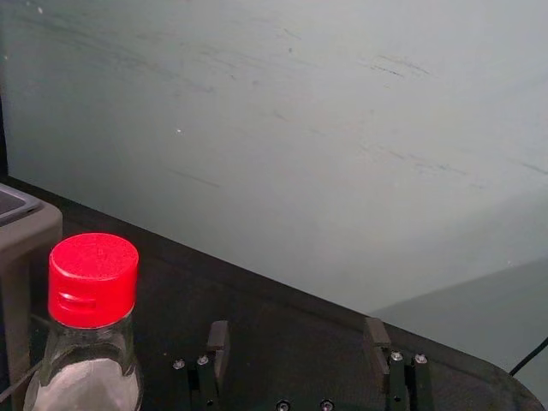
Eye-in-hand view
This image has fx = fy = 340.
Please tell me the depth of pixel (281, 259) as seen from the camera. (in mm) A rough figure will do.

Roughly 747 millimetres.

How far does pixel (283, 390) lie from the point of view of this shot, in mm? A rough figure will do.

Pixel (283, 390) sits about 283 millimetres away.

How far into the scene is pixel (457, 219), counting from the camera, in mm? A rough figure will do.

It's 623 millimetres away.

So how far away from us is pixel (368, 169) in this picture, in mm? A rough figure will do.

Somewhere near 628 millimetres.

